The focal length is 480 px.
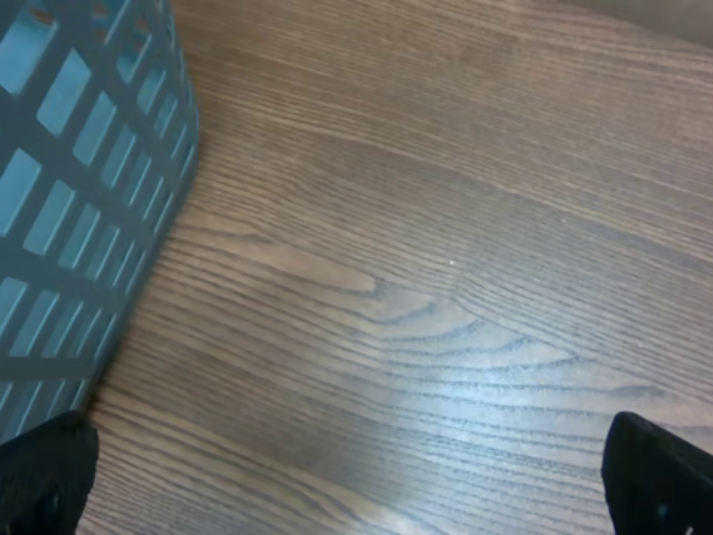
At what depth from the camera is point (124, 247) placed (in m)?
0.229

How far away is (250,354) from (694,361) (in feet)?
0.907

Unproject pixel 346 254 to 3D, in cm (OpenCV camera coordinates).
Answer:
(-0.7, -0.8, 31.3)

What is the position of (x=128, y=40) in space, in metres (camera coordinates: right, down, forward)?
(-0.085, -0.084, 0.176)

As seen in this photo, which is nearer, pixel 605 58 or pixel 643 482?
pixel 643 482

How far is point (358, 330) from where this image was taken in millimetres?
301

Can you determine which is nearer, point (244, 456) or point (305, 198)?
point (244, 456)

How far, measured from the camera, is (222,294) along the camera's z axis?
30.3cm

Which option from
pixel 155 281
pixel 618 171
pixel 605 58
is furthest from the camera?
pixel 605 58

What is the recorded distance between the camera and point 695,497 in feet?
0.222

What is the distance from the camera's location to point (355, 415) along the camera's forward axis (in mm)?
288

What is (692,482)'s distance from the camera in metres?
0.069

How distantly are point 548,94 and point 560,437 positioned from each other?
0.770 ft

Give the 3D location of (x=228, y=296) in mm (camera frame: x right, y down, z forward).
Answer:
(-81, 18, 303)

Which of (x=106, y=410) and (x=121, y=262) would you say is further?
(x=106, y=410)

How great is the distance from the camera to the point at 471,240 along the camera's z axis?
0.319 metres

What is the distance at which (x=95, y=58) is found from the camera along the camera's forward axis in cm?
16.0

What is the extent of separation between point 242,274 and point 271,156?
3.31 inches

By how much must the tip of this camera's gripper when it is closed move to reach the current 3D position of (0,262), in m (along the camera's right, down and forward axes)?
(-0.108, -0.036, 0.052)

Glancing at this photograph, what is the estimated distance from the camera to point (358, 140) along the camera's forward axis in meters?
0.335

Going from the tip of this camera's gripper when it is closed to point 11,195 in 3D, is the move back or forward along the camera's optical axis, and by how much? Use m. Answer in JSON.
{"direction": "forward", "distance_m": 0.047}

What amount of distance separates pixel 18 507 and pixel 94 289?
162 millimetres

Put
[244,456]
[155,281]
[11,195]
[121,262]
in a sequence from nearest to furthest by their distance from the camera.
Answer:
[11,195]
[121,262]
[244,456]
[155,281]

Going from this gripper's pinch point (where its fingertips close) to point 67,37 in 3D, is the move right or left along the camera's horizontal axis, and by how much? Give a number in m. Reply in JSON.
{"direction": "left", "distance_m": 0.084}

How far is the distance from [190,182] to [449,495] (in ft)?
0.813

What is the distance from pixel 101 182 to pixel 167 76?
0.061m

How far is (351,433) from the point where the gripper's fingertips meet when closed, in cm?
20.1
